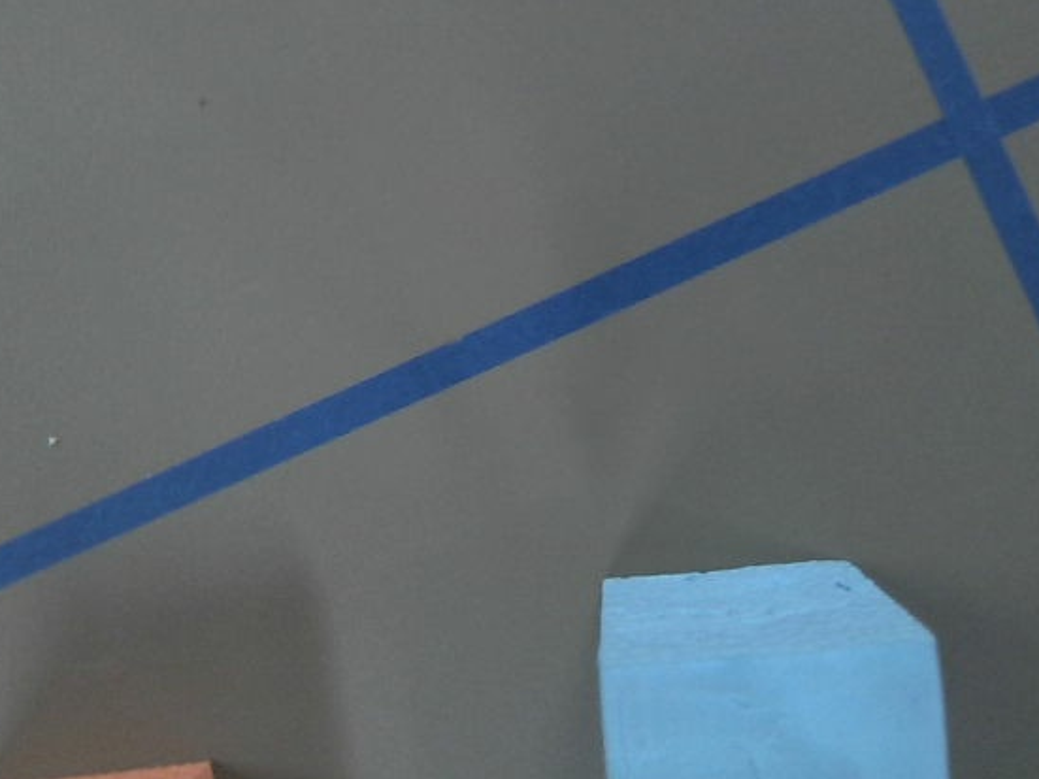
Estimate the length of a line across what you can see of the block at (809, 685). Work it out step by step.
Actual size ≈ 5.8 cm
Opposite edges: (600, 685), (943, 685)
Size in pixels = 943 - 600 = 343 px
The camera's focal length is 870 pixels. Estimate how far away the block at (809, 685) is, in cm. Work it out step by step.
Distance from the camera = focal length · actual size / size in pixels = 870 · 5.8 / 343 = 14.7 cm
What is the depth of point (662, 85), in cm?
20.7
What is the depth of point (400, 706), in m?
0.21
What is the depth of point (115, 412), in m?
0.21
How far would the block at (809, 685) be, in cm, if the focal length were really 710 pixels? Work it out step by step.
Distance from the camera = focal length · actual size / size in pixels = 710 · 5.8 / 343 = 12.0 cm
